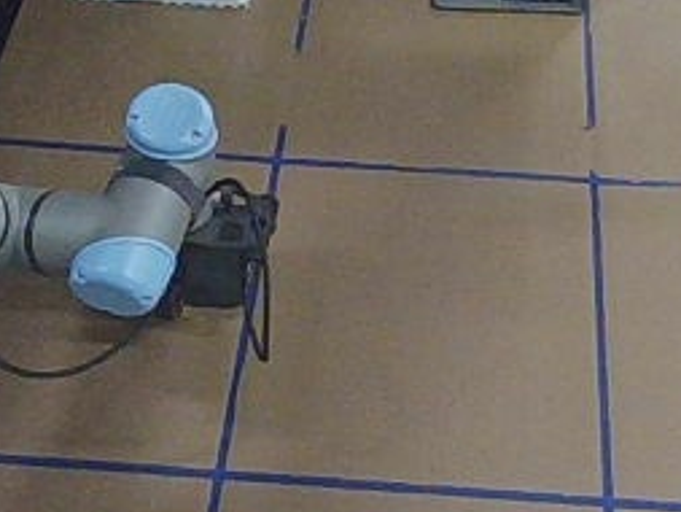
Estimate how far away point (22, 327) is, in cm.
112.0
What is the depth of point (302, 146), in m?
1.266
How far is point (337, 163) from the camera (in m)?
1.251
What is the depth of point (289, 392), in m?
1.078
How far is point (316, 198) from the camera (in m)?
1.220
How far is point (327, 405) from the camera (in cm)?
106.4
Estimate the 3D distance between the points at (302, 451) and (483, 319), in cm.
24.9
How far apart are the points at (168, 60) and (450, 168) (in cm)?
42.1
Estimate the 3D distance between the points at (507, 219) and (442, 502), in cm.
35.3
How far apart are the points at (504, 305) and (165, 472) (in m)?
0.409
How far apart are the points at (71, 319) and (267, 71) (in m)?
0.423
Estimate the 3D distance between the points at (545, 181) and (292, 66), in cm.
38.1
